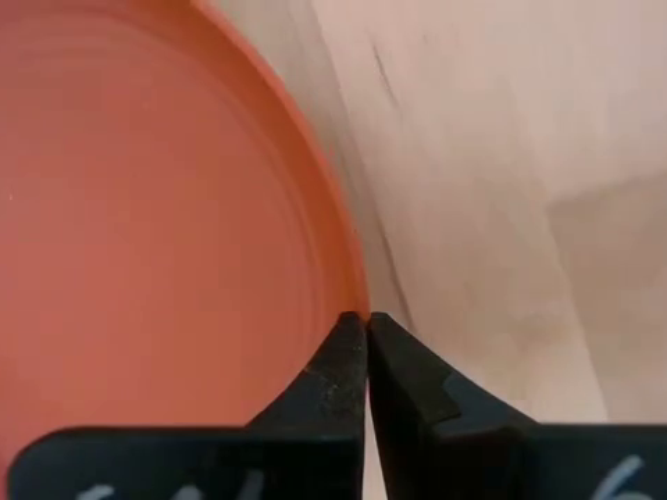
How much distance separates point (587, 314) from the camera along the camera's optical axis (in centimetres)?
12.8

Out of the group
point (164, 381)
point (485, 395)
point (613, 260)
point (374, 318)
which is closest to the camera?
point (485, 395)

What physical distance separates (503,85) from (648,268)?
0.065m

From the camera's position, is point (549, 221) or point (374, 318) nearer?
point (374, 318)

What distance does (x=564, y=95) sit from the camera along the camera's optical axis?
12.6cm

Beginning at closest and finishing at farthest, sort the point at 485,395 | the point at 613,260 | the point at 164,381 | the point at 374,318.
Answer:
the point at 485,395 < the point at 374,318 < the point at 613,260 < the point at 164,381

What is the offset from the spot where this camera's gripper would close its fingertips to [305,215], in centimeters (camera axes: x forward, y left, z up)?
(2.6, 1.8, 2.9)

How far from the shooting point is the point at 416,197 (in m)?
0.139

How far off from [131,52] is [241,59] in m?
0.037

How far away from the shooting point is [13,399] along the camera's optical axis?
17.4cm

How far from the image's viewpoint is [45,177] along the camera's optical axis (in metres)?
0.156

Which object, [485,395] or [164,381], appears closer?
[485,395]

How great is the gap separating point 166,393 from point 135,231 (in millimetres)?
58

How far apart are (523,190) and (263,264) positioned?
80mm

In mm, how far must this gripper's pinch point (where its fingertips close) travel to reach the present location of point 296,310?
36

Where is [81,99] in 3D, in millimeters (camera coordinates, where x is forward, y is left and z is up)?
(147, 83, 50)

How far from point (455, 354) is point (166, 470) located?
0.116m

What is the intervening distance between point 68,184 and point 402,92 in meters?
0.117

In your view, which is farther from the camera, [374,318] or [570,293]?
[570,293]

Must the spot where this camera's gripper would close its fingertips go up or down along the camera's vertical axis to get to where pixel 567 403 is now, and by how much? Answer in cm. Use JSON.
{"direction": "down", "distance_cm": 2.6}

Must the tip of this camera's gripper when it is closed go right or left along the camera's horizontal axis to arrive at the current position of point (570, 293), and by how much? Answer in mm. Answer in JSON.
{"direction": "right", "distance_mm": 59}

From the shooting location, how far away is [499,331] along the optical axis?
13.5 cm

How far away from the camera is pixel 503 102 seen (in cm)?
13.0

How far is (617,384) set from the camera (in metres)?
0.127

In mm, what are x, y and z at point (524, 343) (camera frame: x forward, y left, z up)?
(133, -56, -28)

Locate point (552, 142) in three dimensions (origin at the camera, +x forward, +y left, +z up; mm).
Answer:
(128, -62, 30)

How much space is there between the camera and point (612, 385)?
12.7 cm
